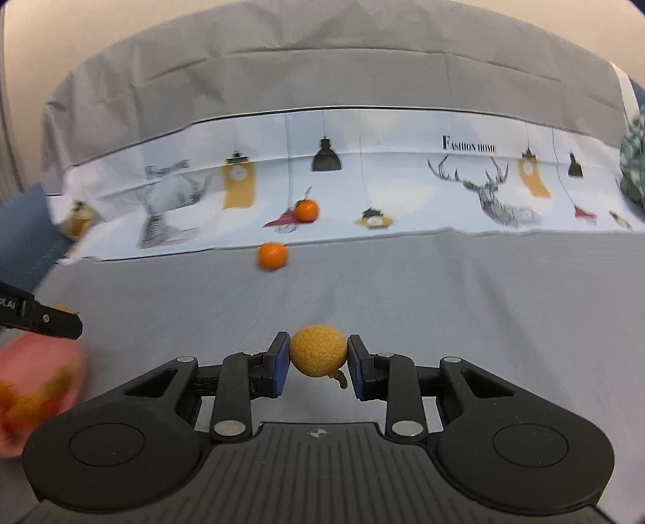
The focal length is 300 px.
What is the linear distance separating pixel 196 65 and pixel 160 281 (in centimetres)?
40.6

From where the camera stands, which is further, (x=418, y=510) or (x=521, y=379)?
(x=521, y=379)

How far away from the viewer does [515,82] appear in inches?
18.29

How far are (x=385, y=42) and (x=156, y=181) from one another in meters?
0.531

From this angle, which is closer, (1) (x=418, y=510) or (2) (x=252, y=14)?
(1) (x=418, y=510)

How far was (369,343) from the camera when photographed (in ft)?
0.895

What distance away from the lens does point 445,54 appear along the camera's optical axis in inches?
17.88

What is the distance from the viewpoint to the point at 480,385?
0.246ft

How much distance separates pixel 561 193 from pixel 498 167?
0.174 meters

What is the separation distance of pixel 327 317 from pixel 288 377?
0.081 meters

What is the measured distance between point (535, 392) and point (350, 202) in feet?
1.340

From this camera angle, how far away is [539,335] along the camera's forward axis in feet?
0.810

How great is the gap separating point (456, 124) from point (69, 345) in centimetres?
72.8

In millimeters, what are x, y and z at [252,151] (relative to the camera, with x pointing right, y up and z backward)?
(-123, 219, -519)

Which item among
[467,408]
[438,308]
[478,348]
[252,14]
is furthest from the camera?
[252,14]

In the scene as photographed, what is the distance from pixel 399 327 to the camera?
0.935 ft

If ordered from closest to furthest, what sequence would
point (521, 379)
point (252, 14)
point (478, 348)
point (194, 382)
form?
point (194, 382) → point (521, 379) → point (478, 348) → point (252, 14)

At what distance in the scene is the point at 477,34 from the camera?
42.9 centimetres

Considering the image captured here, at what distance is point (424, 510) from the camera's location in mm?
34

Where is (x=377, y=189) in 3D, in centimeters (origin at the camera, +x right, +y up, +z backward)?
(10.4, 14.6, -52.9)

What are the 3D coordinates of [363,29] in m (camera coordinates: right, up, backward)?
(0.083, 0.463, -0.441)

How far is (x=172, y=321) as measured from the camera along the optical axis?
0.316 m

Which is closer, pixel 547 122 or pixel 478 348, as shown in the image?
pixel 478 348
